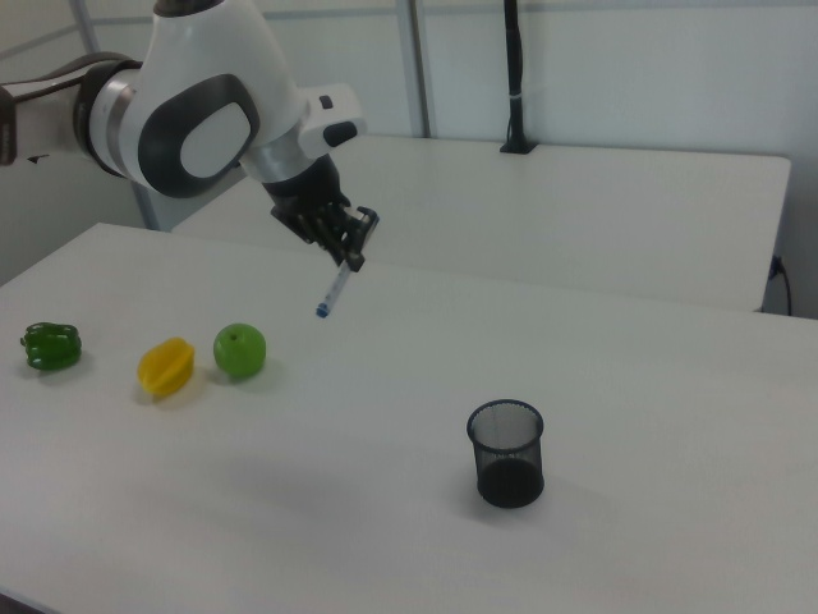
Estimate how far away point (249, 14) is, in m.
0.640
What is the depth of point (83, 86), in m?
0.663
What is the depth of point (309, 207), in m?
0.784
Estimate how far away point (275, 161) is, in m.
0.725
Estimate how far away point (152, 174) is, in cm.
62.9
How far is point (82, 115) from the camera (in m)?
0.660
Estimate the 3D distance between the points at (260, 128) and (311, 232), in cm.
18.0
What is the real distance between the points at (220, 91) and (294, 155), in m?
0.111
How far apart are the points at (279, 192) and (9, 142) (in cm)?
24.1
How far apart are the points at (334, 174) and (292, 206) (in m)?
0.054
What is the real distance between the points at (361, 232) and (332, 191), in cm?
5.3
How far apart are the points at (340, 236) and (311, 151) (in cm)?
13.4
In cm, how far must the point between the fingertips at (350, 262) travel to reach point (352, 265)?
2.2
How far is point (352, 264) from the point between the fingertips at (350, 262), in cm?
2.3
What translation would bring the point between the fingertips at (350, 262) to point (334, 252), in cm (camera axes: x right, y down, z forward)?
-1.8, -1.1, -1.7
